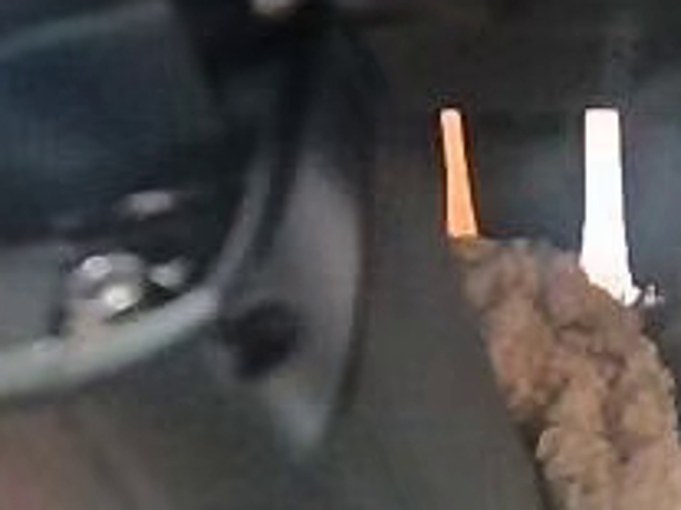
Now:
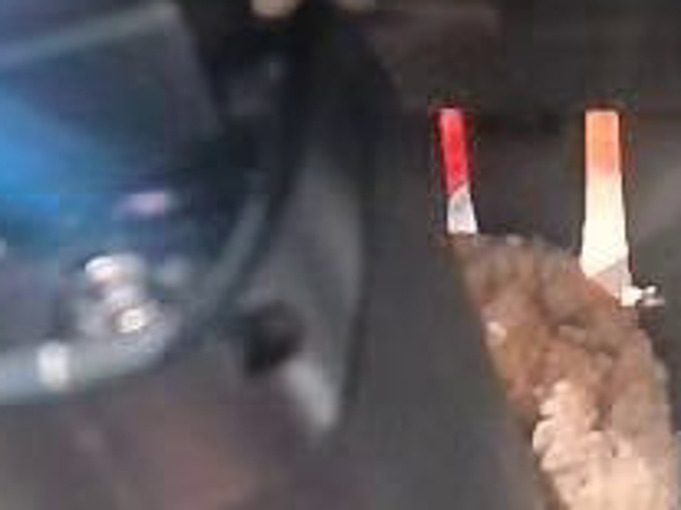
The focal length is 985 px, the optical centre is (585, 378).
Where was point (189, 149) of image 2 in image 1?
on the gripper
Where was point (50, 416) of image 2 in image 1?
on the gripper
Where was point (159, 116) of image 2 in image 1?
on the gripper
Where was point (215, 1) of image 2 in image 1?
on the gripper
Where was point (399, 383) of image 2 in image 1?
on the gripper
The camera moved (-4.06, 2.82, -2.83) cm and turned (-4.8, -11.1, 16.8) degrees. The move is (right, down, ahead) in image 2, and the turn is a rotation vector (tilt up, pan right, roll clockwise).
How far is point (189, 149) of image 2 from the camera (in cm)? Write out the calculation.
In image 1: it moves with the camera, so can't triangulate
Depth by eye ≈ 5.5 cm
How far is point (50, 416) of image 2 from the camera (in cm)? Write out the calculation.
In image 1: it moves with the camera, so can't triangulate
Depth by eye ≈ 5.2 cm
